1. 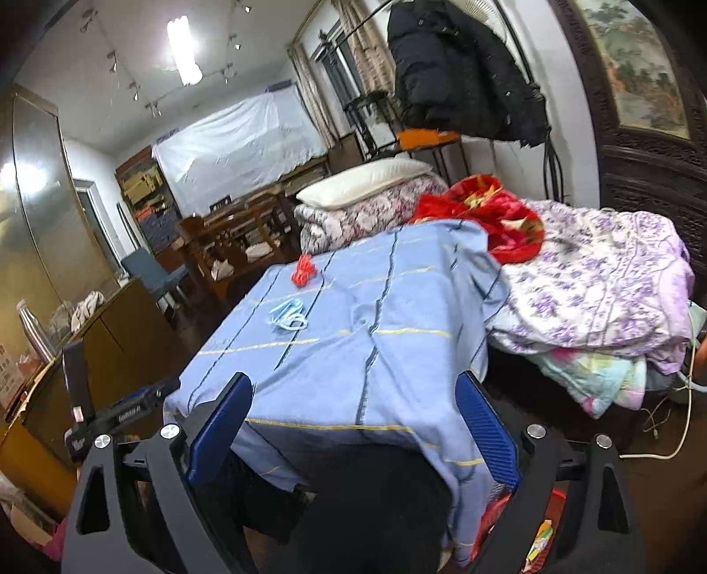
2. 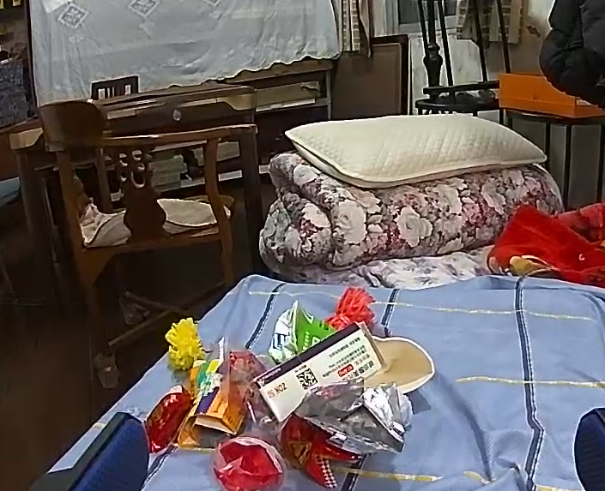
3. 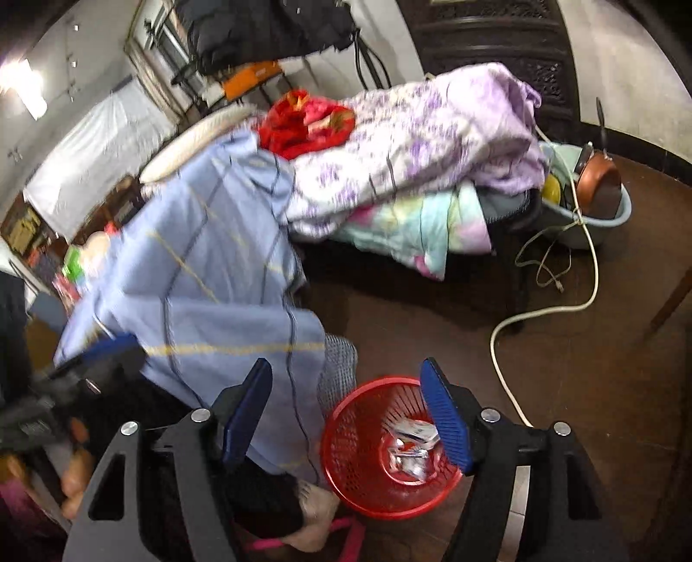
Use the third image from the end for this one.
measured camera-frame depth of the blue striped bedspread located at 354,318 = 15.7 inches
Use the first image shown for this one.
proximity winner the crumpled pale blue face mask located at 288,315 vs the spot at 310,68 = the crumpled pale blue face mask located at 288,315
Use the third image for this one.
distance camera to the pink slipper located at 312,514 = 14.1 inches
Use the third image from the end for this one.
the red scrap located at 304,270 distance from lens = 23.5 inches
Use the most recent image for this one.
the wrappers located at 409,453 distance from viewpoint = 15.6 inches
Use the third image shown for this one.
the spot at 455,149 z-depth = 11.2 inches
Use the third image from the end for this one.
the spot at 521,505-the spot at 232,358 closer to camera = the spot at 521,505
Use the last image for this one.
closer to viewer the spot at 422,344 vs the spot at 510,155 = the spot at 510,155
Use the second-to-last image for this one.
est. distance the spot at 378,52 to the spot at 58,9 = 79.3 inches
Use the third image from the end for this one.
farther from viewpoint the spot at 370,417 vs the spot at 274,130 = the spot at 274,130
